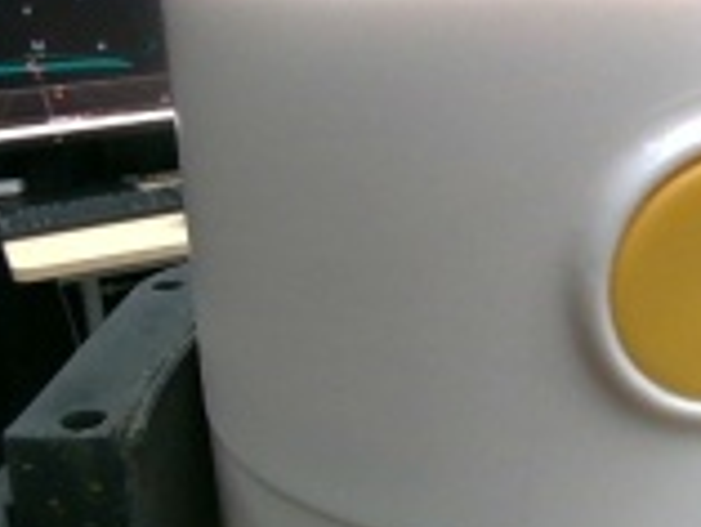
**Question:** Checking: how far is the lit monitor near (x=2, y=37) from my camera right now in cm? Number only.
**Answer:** 149

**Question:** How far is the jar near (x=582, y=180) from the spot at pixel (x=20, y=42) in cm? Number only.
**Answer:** 158

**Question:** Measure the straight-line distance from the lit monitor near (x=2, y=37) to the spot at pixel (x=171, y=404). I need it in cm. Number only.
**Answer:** 154

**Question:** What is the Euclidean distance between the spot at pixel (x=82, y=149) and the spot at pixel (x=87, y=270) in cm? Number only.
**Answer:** 40

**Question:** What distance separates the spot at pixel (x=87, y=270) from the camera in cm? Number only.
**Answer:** 131

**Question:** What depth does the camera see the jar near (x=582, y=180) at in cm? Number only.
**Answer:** 5

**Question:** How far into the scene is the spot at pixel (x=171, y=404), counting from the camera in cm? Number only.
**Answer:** 8

